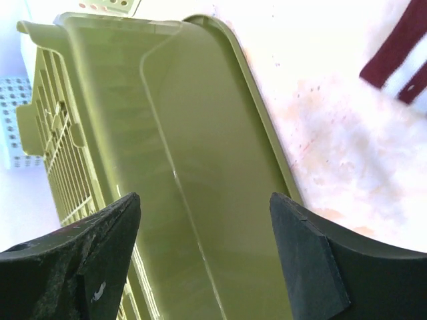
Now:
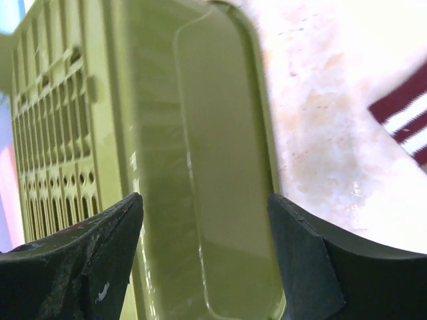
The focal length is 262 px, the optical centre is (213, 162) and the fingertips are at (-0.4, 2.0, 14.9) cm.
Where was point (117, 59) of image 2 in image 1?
[88, 103]
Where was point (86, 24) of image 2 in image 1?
[64, 79]
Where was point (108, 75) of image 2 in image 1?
[80, 119]
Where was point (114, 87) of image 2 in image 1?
[90, 129]
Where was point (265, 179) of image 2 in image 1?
[277, 178]
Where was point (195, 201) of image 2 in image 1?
[191, 214]
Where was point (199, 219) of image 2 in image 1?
[199, 230]
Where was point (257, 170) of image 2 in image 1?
[265, 171]
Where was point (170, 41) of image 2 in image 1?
[136, 70]
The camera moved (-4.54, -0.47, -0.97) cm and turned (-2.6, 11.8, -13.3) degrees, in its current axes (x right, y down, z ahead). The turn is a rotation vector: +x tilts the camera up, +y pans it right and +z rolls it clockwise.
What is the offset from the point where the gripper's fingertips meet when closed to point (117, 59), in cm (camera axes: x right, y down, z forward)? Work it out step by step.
Same point in image 1: (88, 103)
Lens distortion: small
Corrected for the turn = (88, 103) rotated by (2.6, -11.8, 13.3) degrees = (33, 44)
Parallax in x = 33 − 117 = -84 px
Pixels from centre = 33 − 213 = -180 px
Depth = (focal length × move right − pixels from centre × move ahead) ÷ parallax = (262 × (-4.54) − (-180) × (-0.97)) ÷ (-84) = (-1189.48 − 174.6) ÷ (-84) = -1364.08 ÷ (-84) = 16.2 cm
Right of the camera = (x − centre x) × depth ÷ focal length = (117 − 213) × 16.2 ÷ 262 = -5.9 cm
Down from the camera = (y − centre y) × depth ÷ focal length = (59 − 162) × 16.2 ÷ 262 = -6.4 cm
From the fingertips = (right, down, depth) − fingertips = (-5.9, -6.4, 16.2) − (-0.4, 2.0, 14.9) = (-5.5, -8.4, 1.3) cm
Between the fingers? no
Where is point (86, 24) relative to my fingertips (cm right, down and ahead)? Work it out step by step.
Same point in image 1: (64, 79)
Lens distortion: small
Corrected for the turn = (64, 79) rotated by (2.6, -11.8, 13.3) degrees = (9, 7)
Parallax in x = 9 − 86 = -77 px
Pixels from centre = 9 − 213 = -204 px
Depth = (focal length × move right − pixels from centre × move ahead) ÷ parallax = (262 × (-4.54) − (-204) × (-0.97)) ÷ (-77) = (-1189.48 − 197.88) ÷ (-77) = -1387.36 ÷ (-77) = 18.0 cm
Right of the camera ≈ -8.9 cm
Down from the camera ≈ -9.6 cm
From the fingertips = (right, down, depth) − fingertips = (-8.9, -9.6, 18.0) − (-0.4, 2.0, 14.9) = (-8.5, -11.6, 3.1) cm
Between the fingers? no
